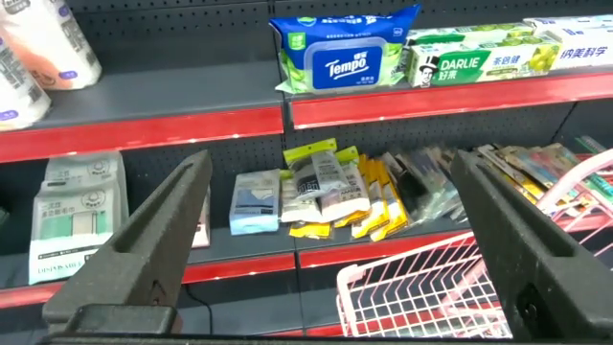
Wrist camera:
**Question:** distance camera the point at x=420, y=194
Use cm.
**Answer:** 79.3 cm.

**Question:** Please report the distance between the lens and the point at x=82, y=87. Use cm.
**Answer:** 50.4 cm.

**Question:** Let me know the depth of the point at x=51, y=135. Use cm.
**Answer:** 44.0 cm.

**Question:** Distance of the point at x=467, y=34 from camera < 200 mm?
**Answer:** No.

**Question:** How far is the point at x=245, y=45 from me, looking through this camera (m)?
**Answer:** 0.610 m.

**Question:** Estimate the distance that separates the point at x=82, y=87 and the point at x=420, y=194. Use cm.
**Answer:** 73.4 cm.

